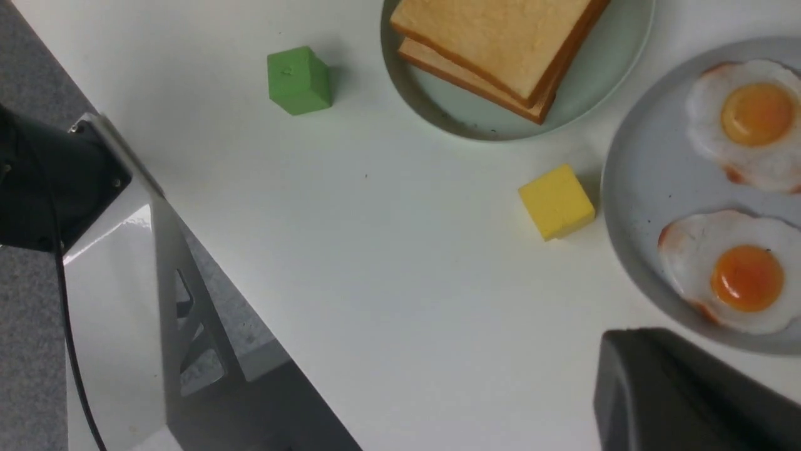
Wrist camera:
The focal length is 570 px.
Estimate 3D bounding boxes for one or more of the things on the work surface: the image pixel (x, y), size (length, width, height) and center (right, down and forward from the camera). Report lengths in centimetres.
1. green cube: [298, 81], [4.2, 3.8, 3.7], [-7.4, -10.7, 44.2] cm

